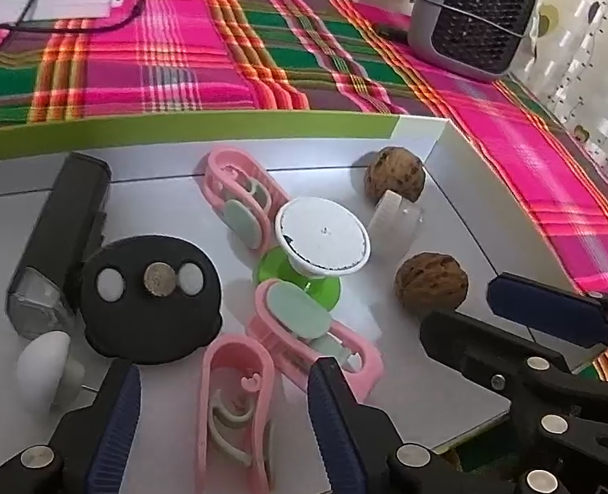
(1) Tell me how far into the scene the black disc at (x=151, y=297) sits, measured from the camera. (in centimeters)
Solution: 13.0 cm
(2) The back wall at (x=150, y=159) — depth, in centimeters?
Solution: 17.6 cm
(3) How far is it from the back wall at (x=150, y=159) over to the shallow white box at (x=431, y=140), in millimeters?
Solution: 152 mm
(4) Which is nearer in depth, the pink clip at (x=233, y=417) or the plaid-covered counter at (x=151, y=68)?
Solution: The pink clip
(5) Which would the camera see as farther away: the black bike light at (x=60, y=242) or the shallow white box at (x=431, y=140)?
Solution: The shallow white box
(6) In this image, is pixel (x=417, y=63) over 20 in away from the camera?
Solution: No
